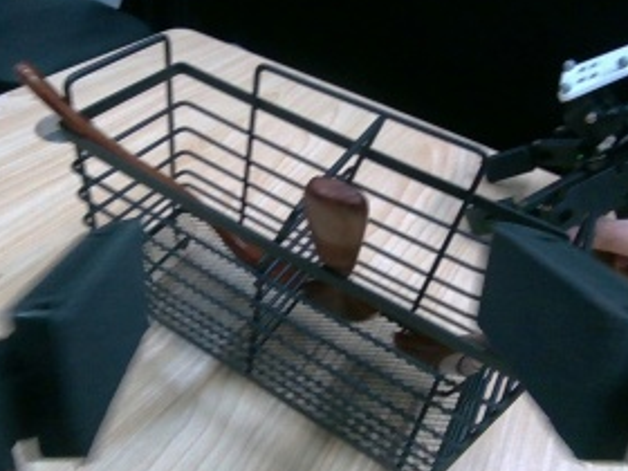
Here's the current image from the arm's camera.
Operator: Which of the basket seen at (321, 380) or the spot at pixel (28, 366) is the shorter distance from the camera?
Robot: spot at pixel (28, 366)
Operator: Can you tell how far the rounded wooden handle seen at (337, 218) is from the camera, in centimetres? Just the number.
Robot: 11.8
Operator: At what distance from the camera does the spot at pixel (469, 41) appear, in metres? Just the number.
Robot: 1.125
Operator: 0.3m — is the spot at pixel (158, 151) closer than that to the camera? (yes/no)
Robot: No
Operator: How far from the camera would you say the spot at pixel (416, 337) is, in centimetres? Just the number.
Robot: 25.1
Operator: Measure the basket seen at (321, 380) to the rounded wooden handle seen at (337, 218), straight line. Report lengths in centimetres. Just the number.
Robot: 18.2
